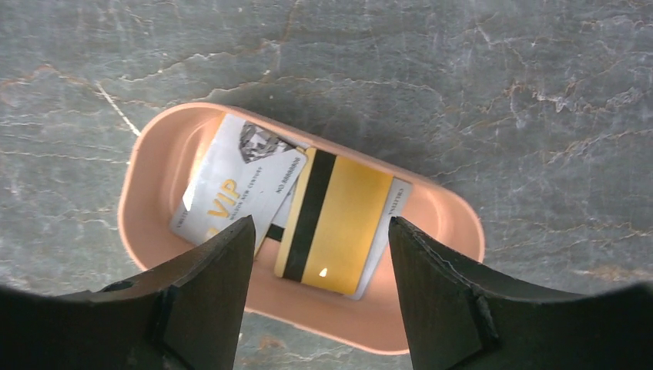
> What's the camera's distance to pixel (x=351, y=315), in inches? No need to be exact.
~8in
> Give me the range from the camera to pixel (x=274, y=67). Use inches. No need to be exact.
~8in
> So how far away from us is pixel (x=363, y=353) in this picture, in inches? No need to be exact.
~9in
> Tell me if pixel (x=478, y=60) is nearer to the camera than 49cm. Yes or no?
Yes
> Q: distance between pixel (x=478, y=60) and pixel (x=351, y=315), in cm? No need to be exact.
~17cm
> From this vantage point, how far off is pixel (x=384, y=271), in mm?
~217mm
